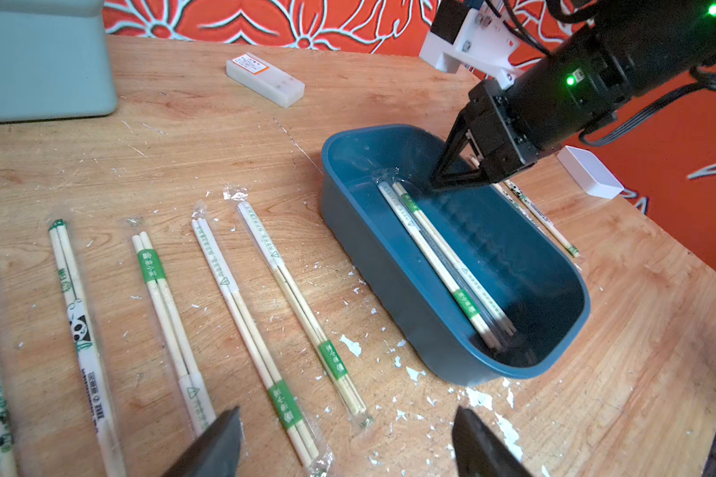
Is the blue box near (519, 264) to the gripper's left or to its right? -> Right
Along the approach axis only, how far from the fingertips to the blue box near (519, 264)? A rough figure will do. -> 0.20 m
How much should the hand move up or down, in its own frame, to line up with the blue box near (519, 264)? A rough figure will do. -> 0.05 m down
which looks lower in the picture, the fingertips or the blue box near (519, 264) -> The fingertips
